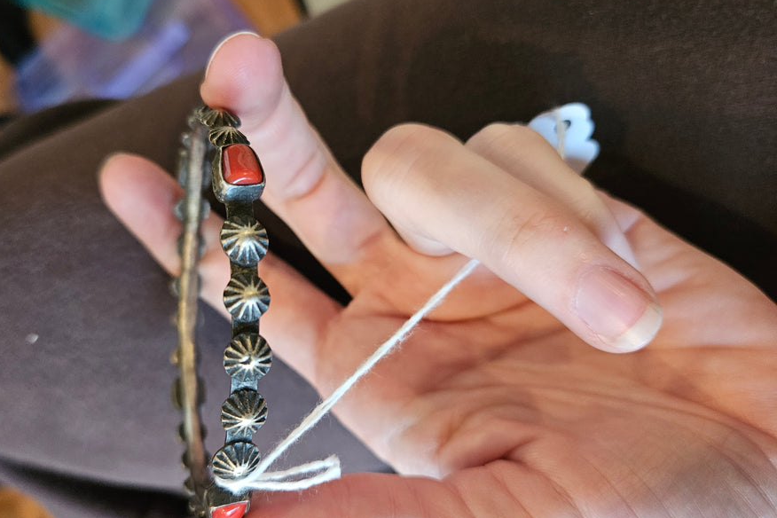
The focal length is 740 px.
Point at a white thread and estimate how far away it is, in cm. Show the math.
Pixel: (330, 466)
Opposite edges: (246, 490), (589, 109)
Span in pixels = √((589 − 246)² + (490 − 109)²) = 513 px
Physical span ≈ 8.9 cm
Depth = focal length × physical span / span in pixels = 740 × 8.9 / 513 = 12.8 cm
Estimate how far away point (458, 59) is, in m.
0.176
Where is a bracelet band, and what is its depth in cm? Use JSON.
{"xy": [241, 302], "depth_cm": 11.0}
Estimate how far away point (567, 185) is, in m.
0.127
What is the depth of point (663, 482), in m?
0.118
